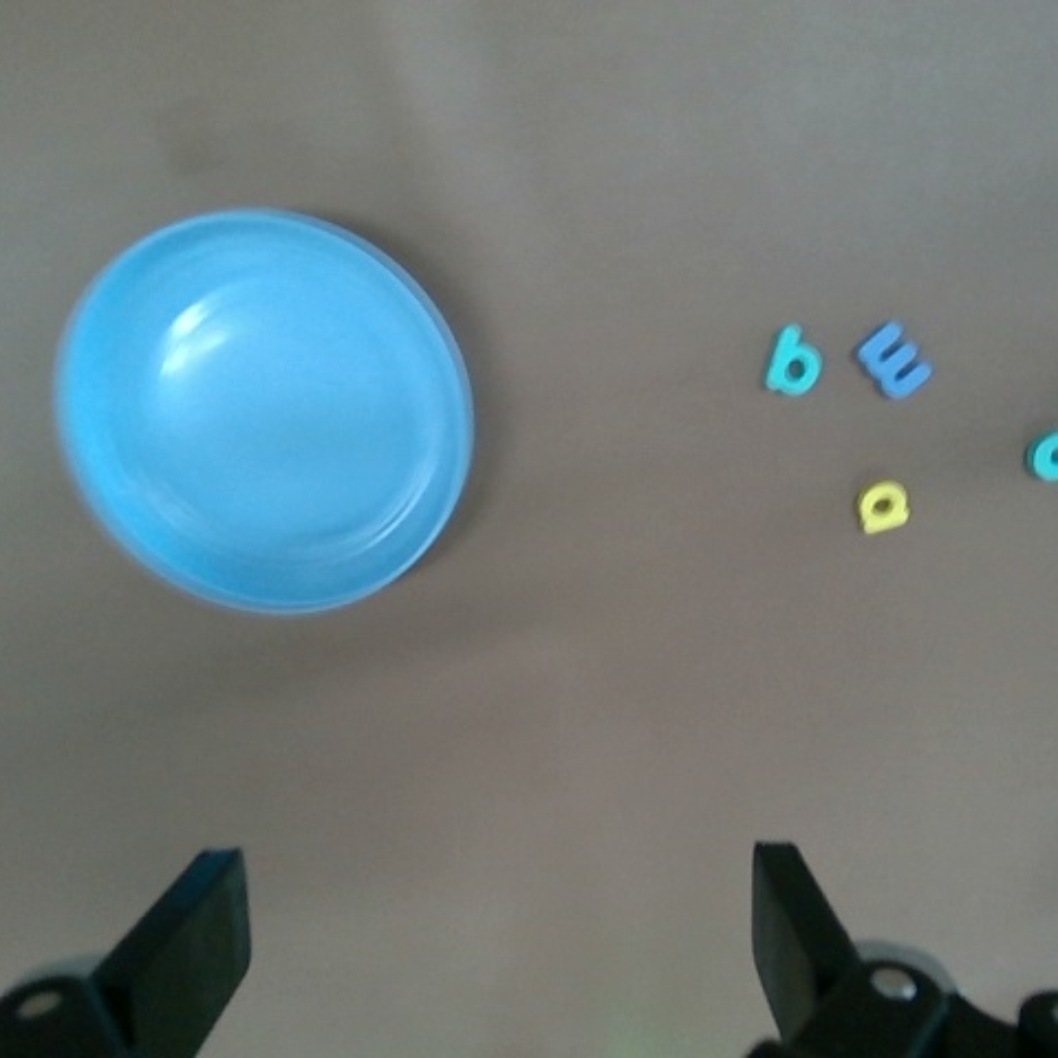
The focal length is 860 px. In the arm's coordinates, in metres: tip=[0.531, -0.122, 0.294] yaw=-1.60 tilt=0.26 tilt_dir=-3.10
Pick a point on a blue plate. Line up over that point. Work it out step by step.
Blue plate: pixel (265, 402)
Where the gripper would land: (524, 457)
Offset right in the image ≈ -0.130 m
Offset up in the image ≈ 0.035 m
Image right, in the arm's axes = (cos(yaw), sin(yaw)) = (cos(-1.60), sin(-1.60)) = (-0.029, -1.000)
Image up, in the arm's axes = (-sin(yaw), cos(yaw)) = (1.000, -0.029)
Move = offset right × image right + offset up × image up = -0.130 × (-0.029, -1.000) + 0.035 × (1.000, -0.029) = (0.039, 0.129) m
New position = tip + move = (0.531, -0.122) + (0.039, 0.129) = (0.570, 0.007) m
Length of the move = √(0.039² + 0.129²) = 0.135 m
Lined up before moving (within 0.02 m)? 0.135 ≥ 0.02, so no
